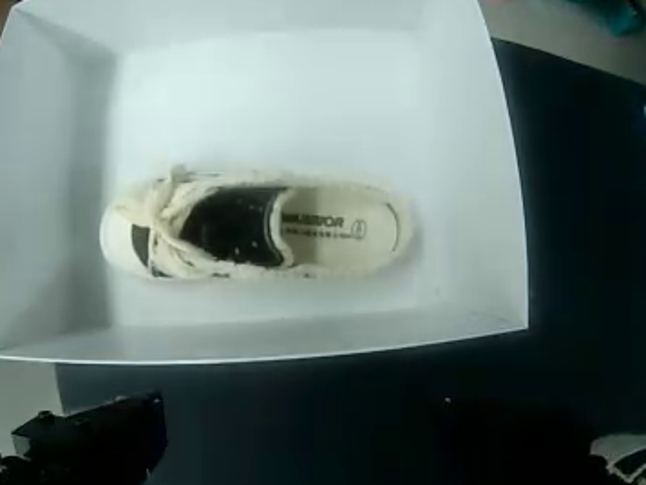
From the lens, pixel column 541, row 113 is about 37 centimeters away.
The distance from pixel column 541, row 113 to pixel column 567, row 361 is 28 centimeters.
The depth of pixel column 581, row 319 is 36 centimeters.
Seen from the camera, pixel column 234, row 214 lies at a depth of 27 centimeters.
